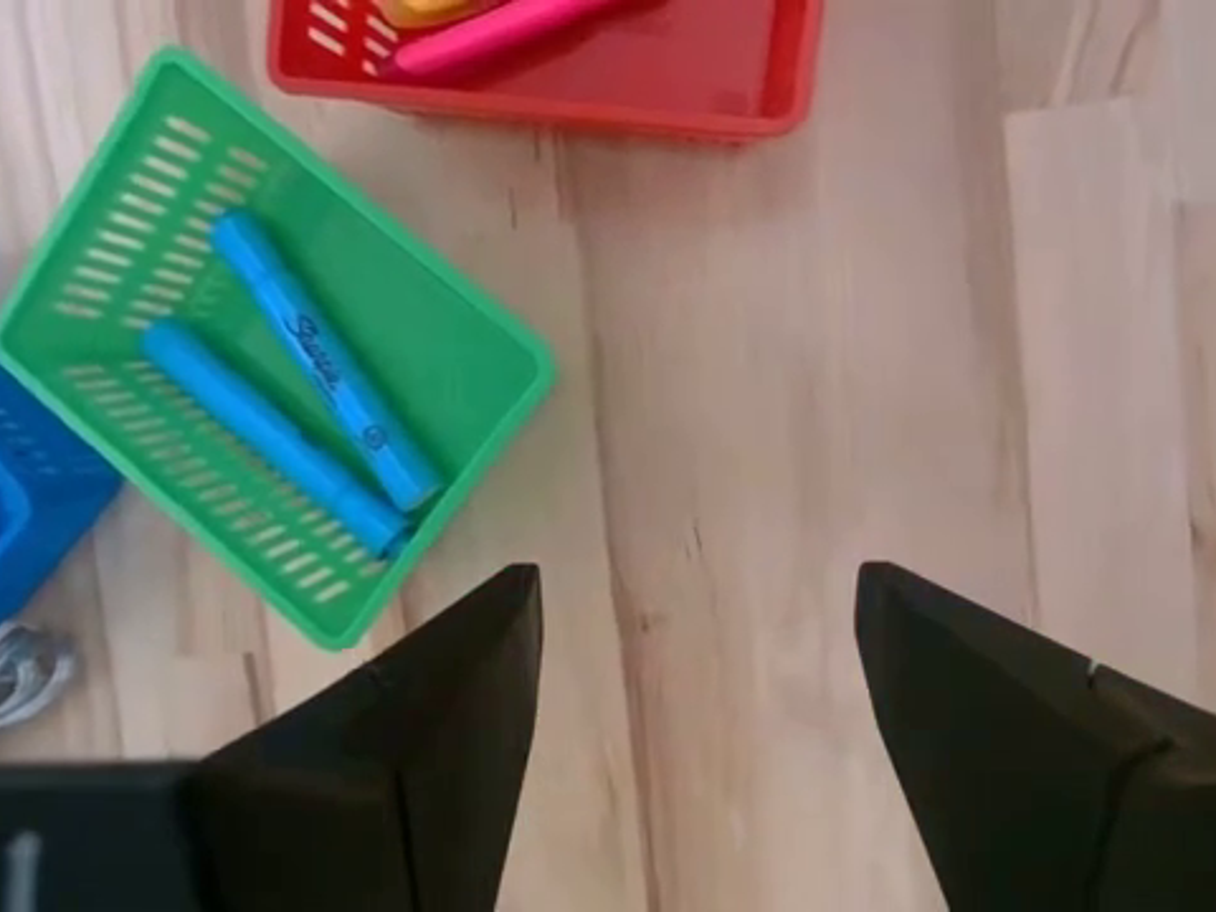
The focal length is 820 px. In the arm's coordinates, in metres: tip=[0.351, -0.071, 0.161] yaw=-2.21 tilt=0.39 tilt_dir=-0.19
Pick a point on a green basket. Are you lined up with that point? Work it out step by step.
Green basket: at (122, 241)
Going straight down, the gripper lands at: (752, 522)
Gap right in the image ≈ -0.199 m
Gap up in the image ≈ 0.091 m
Image right, in the arm's axes = (cos(yaw), sin(yaw)) = (cos(-2.21), sin(-2.21)) = (-0.597, -0.803)
Image up, in the arm's axes = (-sin(yaw), cos(yaw)) = (0.803, -0.597)
Move = gap right * image right + gap up * image up = -0.199 * (-0.597, -0.803) + 0.091 * (0.803, -0.597) = (0.192, 0.105) m
Goal = tip + move = (0.351, -0.071) + (0.192, 0.105) = (0.543, 0.034) m
Length of the move = sqrt(0.192^2 + 0.105^2) = 0.219 m
Lined up (within 0.02 m)? 0.219 >= 0.02, so no
